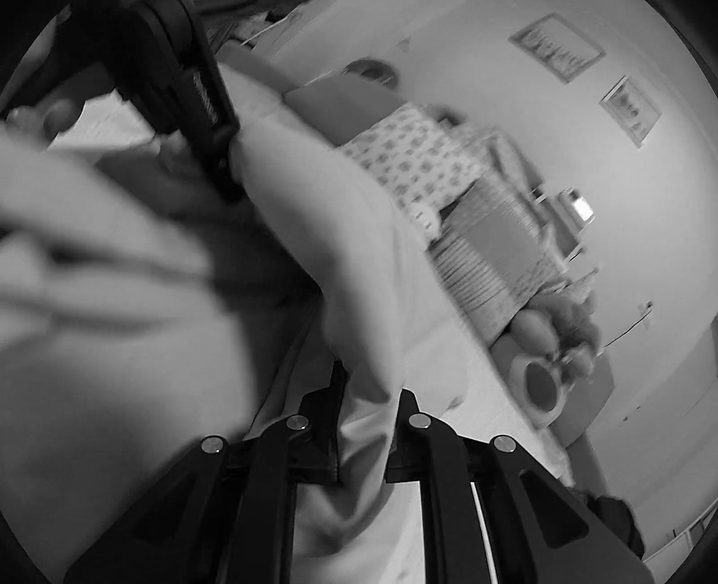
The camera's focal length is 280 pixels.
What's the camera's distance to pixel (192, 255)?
about 0.112 meters

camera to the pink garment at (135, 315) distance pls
about 0.083 meters

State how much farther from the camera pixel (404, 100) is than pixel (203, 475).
about 0.889 meters

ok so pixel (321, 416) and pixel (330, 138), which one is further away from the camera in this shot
pixel (330, 138)

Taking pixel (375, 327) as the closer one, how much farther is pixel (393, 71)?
about 1.040 meters

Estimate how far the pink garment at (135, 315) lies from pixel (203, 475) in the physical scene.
about 0.070 meters

